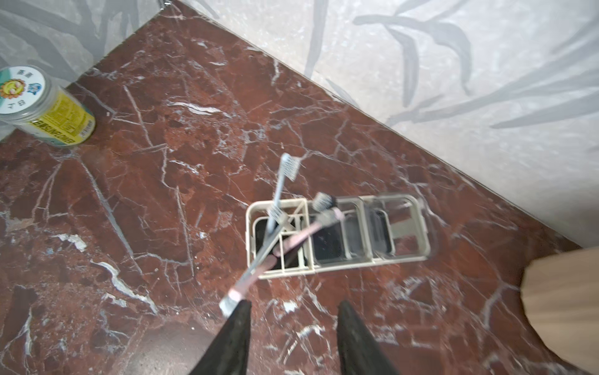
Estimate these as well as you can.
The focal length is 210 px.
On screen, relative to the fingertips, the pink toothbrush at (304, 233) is higher.
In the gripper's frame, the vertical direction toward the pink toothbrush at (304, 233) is down.
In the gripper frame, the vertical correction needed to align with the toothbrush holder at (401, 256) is 10.5 cm down.
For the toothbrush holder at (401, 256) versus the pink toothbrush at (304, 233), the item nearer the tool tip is the pink toothbrush.
